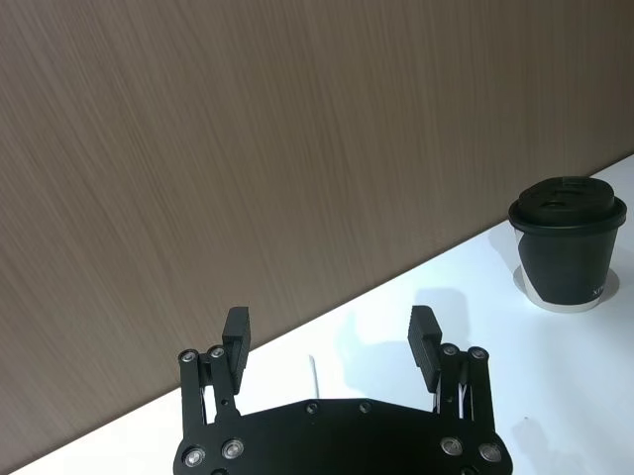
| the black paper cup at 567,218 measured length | 0.123 meters |
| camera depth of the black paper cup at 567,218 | 0.316 meters |
